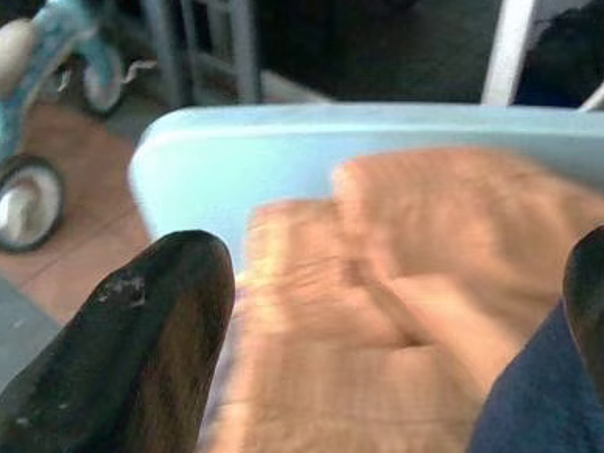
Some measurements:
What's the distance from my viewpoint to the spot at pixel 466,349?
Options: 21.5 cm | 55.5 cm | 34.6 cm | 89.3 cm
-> 21.5 cm
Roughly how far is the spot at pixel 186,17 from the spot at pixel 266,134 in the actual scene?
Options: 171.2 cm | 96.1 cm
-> 96.1 cm
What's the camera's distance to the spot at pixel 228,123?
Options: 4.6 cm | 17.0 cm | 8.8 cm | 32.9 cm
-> 32.9 cm
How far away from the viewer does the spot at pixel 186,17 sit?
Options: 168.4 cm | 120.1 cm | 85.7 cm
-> 120.1 cm
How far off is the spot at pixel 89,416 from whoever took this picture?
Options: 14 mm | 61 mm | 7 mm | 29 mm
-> 61 mm
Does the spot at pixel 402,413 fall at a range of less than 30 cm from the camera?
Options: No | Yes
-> Yes
